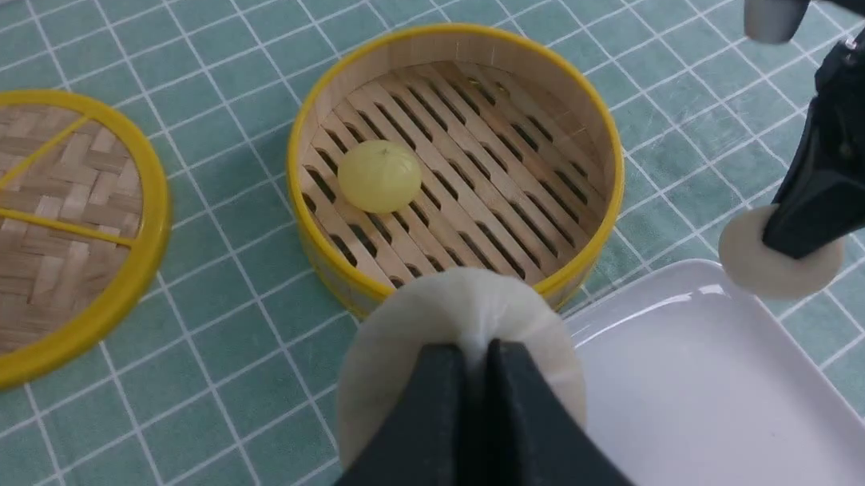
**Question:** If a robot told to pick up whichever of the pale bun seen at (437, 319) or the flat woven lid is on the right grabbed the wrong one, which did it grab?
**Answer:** the flat woven lid

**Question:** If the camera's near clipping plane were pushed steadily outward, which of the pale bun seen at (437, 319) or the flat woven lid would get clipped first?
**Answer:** the pale bun

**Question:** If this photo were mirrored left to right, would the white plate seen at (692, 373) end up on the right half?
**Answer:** no

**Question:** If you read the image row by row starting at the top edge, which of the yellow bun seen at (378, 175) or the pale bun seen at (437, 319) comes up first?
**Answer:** the yellow bun

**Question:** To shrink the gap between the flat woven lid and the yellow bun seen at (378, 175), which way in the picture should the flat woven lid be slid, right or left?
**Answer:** right

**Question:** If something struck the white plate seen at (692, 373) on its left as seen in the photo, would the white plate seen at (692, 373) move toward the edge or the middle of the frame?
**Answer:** the edge

